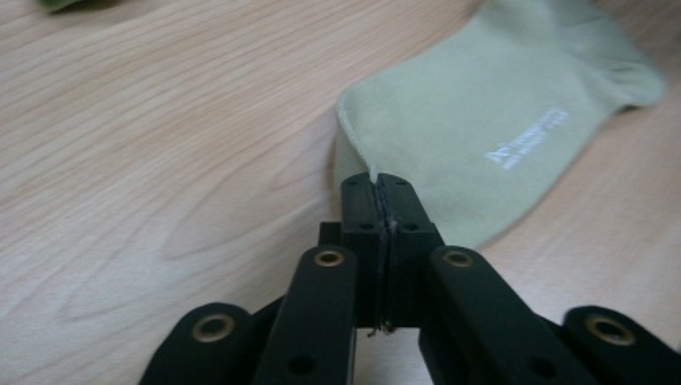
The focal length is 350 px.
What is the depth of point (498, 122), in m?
0.136
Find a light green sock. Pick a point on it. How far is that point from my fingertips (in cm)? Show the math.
Where the fingertips would meet: at (370, 215), depth ≈ 11.4 cm
Light green sock: at (474, 121), depth ≈ 13.4 cm
Ahead = object depth − fingertip depth = 13.4 − 11.4 = 2.0 cm
Right of the fingertips ≈ 4.2 cm
Down from the fingertips ≈ -3.5 cm
Total distance = √(ahead² + right² + down²) = √(2.0² + 4.2² + (-3.5)²) = 5.8 cm
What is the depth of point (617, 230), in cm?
13.0
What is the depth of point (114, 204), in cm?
10.9
